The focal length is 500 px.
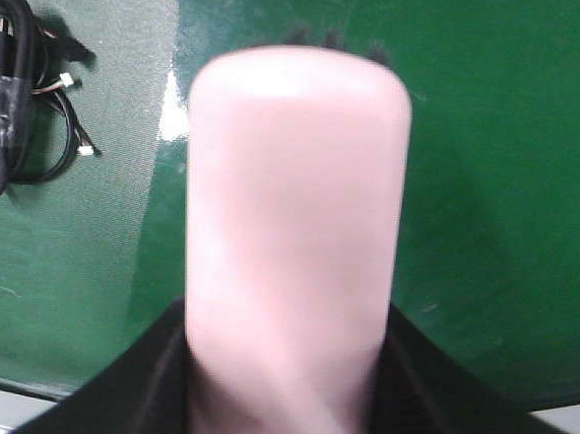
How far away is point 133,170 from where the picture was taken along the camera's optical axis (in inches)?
10.84

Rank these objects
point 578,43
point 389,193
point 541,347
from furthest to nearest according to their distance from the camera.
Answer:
point 541,347 → point 578,43 → point 389,193

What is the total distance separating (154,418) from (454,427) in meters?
0.044

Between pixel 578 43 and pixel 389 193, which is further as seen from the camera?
pixel 578 43

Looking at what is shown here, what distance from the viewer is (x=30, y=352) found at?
0.962 feet

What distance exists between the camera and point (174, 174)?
0.275 m

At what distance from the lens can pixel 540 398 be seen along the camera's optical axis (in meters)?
0.285

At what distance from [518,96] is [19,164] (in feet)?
0.859

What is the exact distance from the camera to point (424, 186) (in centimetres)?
27.1

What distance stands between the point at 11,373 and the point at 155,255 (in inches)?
4.32

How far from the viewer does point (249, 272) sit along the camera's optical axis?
9.3 centimetres

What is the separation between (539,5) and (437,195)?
10.6cm

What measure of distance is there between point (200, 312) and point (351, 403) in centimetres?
3.6

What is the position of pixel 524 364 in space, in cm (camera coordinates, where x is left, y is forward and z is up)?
(-13.0, 28.7, -8.2)

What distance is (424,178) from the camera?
0.270m

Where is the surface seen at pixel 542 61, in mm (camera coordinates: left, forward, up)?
(-127, 257, 79)

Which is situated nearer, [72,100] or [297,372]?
[297,372]

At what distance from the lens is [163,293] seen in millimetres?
286

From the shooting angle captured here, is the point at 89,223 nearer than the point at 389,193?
No

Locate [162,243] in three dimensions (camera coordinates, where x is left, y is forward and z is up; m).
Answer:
(0.072, 0.281, -0.015)

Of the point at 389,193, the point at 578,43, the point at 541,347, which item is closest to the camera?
the point at 389,193

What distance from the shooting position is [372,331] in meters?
0.097

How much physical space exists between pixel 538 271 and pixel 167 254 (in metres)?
0.203
